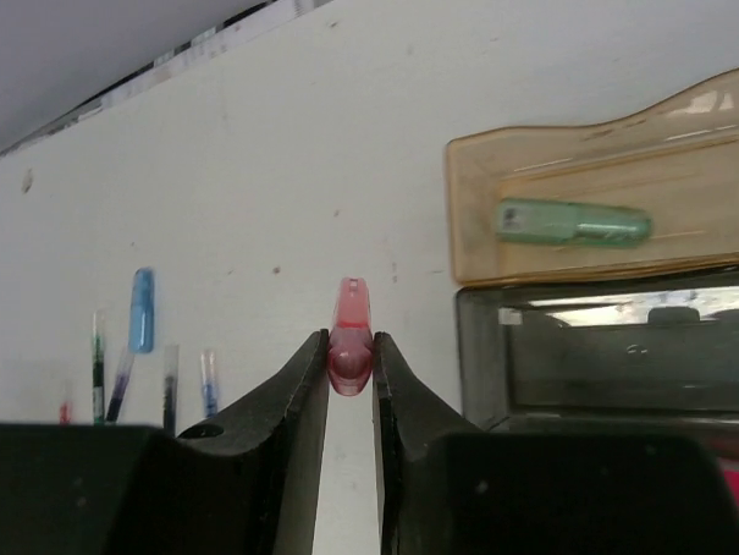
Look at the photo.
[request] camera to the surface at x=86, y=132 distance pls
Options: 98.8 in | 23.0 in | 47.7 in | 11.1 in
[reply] 23.0 in
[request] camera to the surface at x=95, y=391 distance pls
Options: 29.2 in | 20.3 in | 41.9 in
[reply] 20.3 in
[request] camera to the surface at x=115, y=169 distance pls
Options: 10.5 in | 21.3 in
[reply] 21.3 in
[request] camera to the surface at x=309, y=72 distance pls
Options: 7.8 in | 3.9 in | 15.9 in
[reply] 15.9 in
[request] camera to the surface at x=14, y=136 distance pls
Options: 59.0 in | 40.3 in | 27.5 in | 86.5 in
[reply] 27.5 in
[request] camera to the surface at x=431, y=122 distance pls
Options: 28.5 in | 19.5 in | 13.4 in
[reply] 13.4 in
